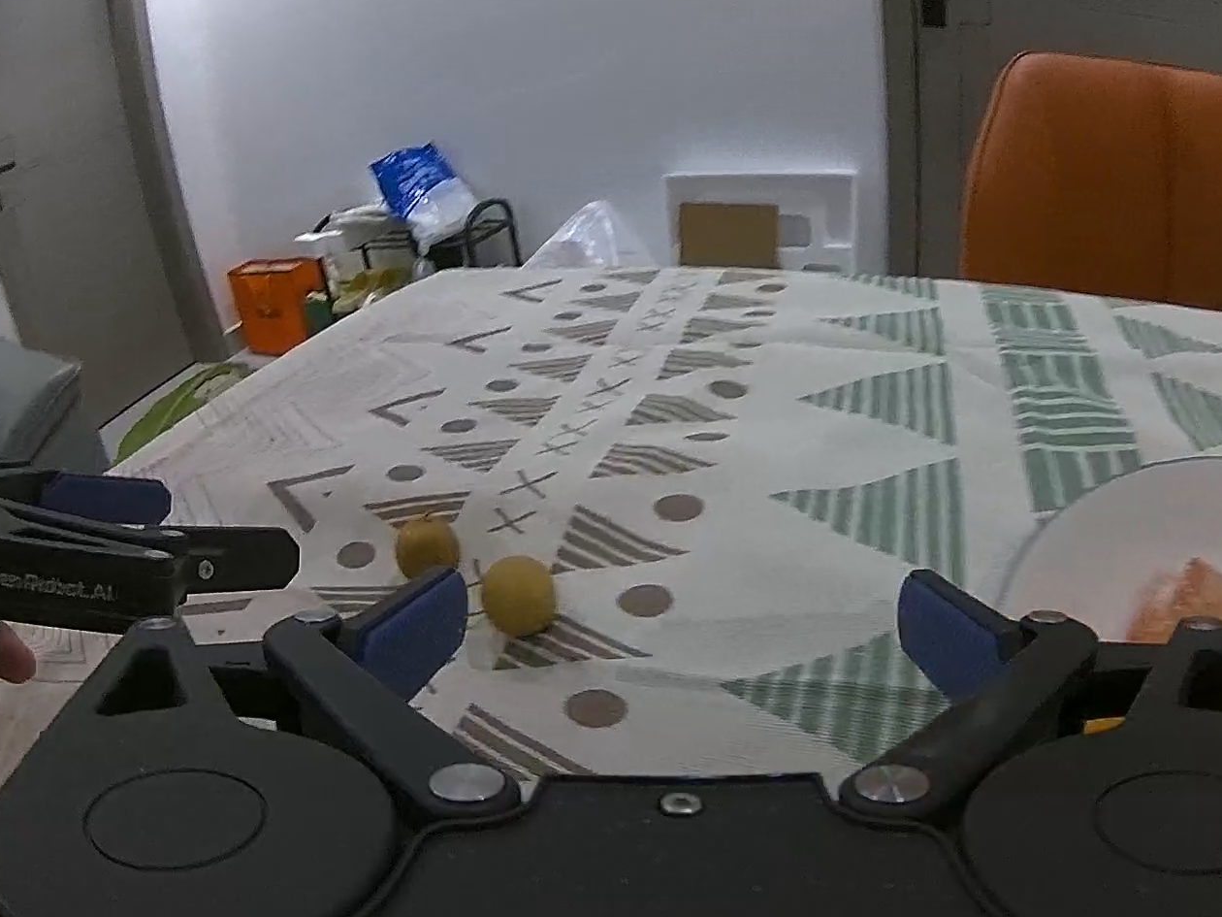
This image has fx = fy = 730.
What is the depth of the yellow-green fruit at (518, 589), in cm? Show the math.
Actual size ≈ 2.7 cm
Endpoints: (518, 556), (518, 637)
Size in pixels = 637 - 556 = 81 px
Depth = focal length · actual size / size in pixels = 730 · 2.7 / 81 = 24.3 cm
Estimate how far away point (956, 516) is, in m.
0.256
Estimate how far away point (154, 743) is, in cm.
5.1
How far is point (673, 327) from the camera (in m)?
0.428
